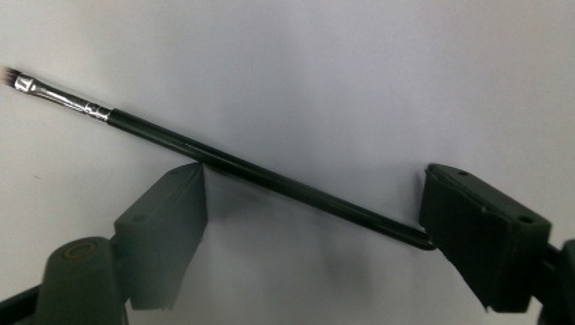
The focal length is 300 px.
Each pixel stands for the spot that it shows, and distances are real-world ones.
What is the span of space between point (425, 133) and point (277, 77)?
0.050 meters

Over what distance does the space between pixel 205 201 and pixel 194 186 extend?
0.065 feet

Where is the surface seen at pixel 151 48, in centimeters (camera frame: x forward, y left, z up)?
(9.1, 4.2, 3.5)

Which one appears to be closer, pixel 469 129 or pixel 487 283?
pixel 487 283

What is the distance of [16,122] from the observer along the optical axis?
96 millimetres

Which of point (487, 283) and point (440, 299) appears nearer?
point (487, 283)

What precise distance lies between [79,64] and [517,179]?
0.147m

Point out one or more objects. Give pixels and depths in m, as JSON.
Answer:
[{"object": "thin black-handled brush", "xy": [224, 163], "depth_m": 0.095}]

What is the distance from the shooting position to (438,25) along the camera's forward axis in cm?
8.8

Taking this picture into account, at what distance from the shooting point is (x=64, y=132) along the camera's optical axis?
0.317 ft

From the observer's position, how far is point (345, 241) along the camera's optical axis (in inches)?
4.02

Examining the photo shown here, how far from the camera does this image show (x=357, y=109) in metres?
0.093

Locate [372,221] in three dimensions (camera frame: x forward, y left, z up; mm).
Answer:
(98, -28, -20)

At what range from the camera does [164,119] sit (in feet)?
0.312

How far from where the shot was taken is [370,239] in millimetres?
102

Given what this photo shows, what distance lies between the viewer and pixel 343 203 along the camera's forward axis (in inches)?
3.84

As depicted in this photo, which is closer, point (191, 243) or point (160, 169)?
point (191, 243)

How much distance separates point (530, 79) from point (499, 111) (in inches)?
0.51
